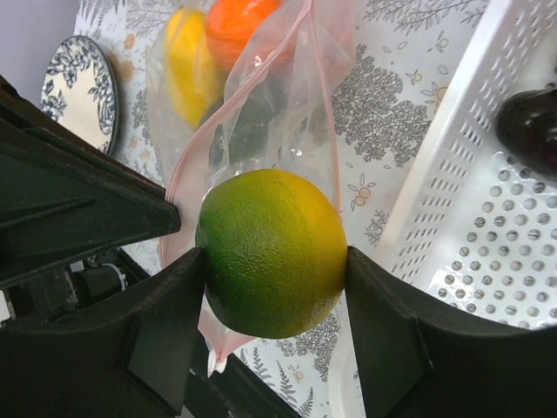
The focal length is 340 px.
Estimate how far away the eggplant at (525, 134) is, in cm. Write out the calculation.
Physical span ≈ 4.2 cm
Edge pixels: (525, 91), (525, 165)
Span in the image = 165 − 91 = 74 px
Depth = focal length × physical span ÷ span in the image = 340 × 4.2 ÷ 74 = 19.3 cm
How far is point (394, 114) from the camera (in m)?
0.274
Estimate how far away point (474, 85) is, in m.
0.174
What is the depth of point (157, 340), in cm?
9.0
